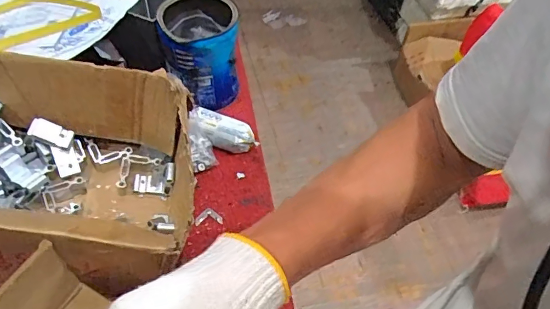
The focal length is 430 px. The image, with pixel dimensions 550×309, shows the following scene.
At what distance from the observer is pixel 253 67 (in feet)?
5.231

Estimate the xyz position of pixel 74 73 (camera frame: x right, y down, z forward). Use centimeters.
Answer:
(-23.5, -9.5, 49.1)

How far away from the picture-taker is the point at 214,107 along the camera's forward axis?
702 millimetres

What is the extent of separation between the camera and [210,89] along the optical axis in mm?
668

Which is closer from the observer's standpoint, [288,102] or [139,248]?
[139,248]

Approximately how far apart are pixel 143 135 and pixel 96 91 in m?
0.081

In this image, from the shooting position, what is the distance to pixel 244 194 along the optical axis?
622 mm

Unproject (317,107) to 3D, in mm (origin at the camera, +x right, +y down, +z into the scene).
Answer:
(160, -180, 1639)

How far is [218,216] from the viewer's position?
0.594 m

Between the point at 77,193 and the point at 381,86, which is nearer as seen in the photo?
the point at 77,193

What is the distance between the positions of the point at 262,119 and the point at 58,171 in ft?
3.498

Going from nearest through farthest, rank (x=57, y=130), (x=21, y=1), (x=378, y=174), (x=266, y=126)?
(x=378, y=174)
(x=57, y=130)
(x=21, y=1)
(x=266, y=126)

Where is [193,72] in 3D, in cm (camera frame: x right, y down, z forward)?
(-12.3, -12.3, 63.8)

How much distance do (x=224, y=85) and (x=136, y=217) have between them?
0.251m

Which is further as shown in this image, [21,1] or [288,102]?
[288,102]

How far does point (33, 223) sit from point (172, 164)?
19.5 cm

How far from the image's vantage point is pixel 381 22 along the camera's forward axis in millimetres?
1777

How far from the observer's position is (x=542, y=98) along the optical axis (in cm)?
24.2

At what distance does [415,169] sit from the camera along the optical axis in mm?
360

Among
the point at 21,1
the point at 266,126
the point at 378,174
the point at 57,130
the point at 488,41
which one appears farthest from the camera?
the point at 266,126

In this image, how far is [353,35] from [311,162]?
569mm

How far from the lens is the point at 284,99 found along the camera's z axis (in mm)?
1617

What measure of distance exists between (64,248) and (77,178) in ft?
0.575
